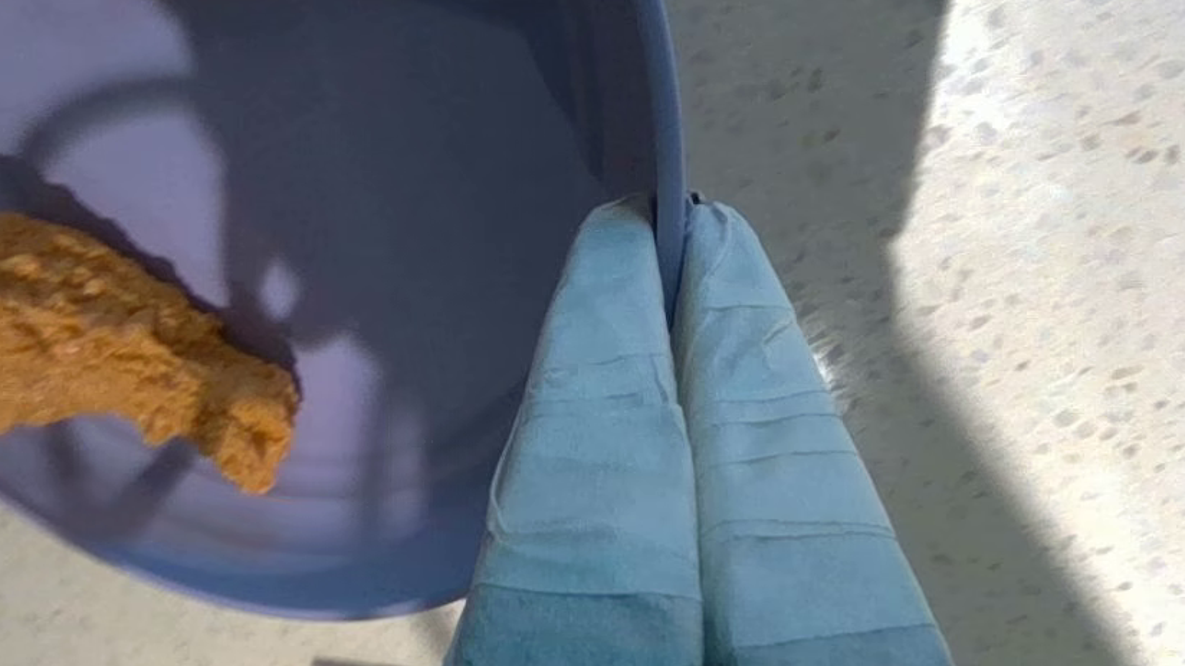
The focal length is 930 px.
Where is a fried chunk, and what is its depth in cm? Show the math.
Pixel: (63, 343)
Edges: (58, 422), (97, 240)
Size in the image = √((97 - 58)² + (422 - 240)²) = 186 px
Actual size ≈ 3.6 cm
Depth = focal length × actual size / size in the image = 930 × 3.6 / 186 = 18.0 cm
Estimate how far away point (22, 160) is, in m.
0.185
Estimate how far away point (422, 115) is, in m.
0.167
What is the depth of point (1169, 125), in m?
0.154
